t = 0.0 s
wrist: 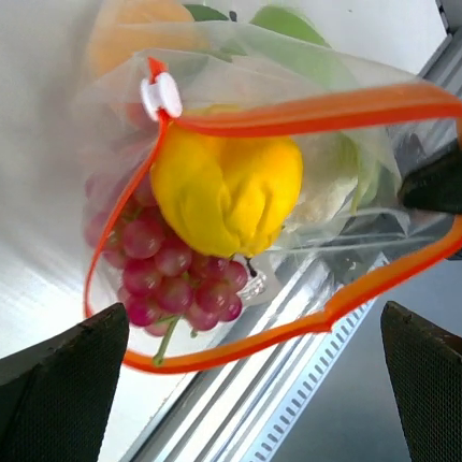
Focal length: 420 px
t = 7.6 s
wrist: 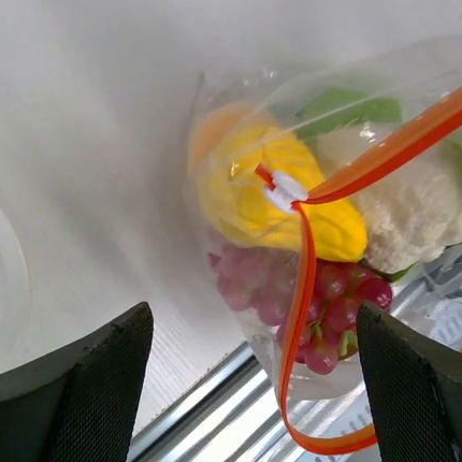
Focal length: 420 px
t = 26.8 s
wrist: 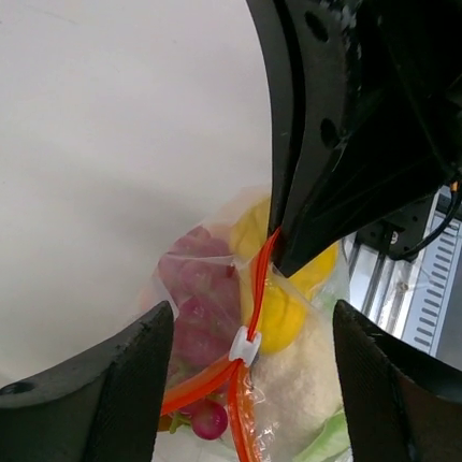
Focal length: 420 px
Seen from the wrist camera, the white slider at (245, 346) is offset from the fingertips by two millimetres left.
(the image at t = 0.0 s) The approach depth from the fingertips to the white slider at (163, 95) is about fifty-four millimetres.
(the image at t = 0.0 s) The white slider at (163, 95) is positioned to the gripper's left.
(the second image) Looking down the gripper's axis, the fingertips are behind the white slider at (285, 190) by forty-six millimetres.
